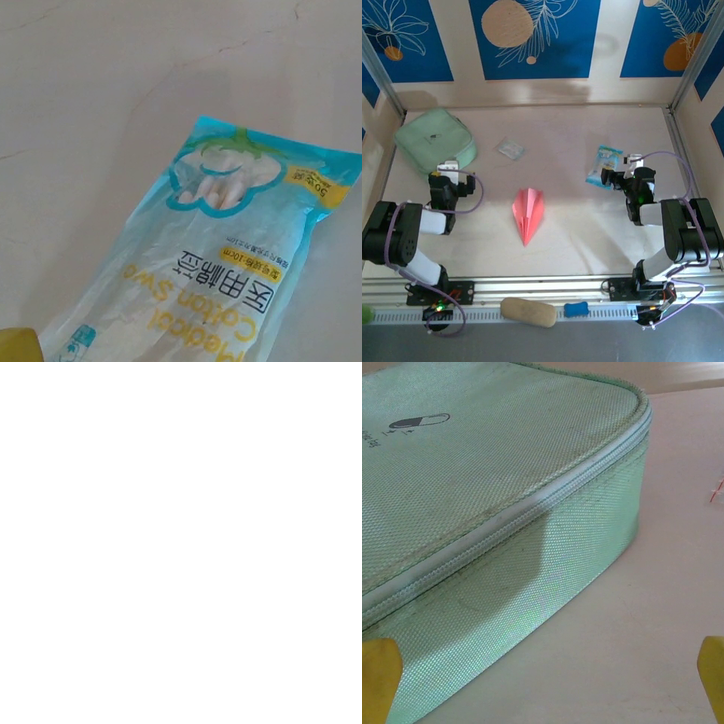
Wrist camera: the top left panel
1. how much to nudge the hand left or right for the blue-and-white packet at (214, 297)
1.3 centimetres left.
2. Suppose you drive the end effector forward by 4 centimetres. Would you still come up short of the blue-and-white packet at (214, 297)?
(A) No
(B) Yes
B
